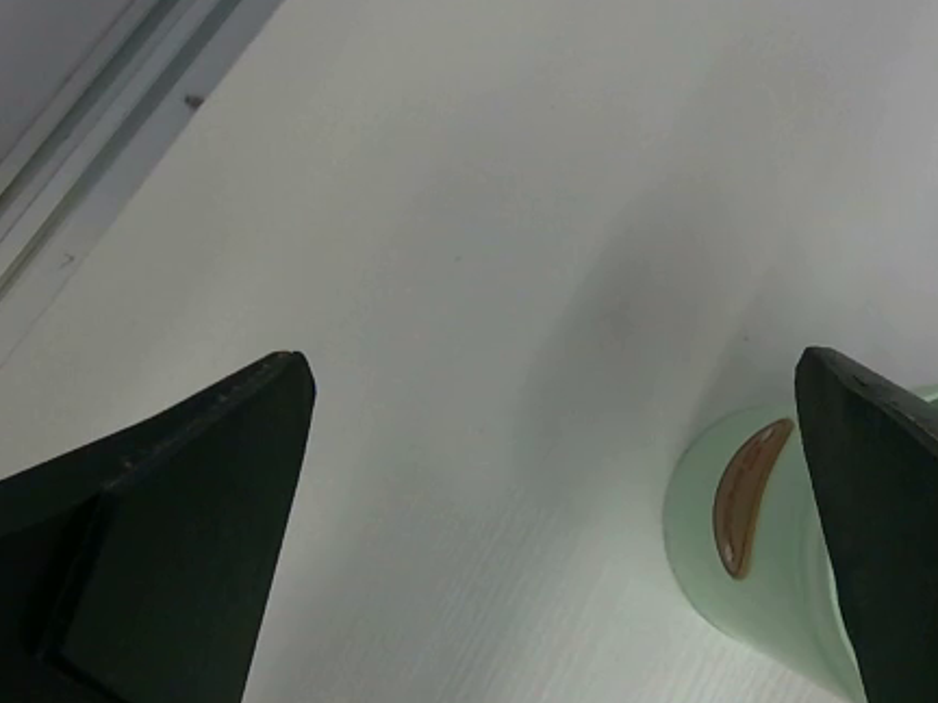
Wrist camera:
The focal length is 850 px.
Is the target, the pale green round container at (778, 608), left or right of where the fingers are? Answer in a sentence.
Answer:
Compared with the jaws, the pale green round container at (778, 608) is off to the right.
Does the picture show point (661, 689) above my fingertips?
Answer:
No.
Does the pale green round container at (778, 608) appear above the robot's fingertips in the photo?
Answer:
No.
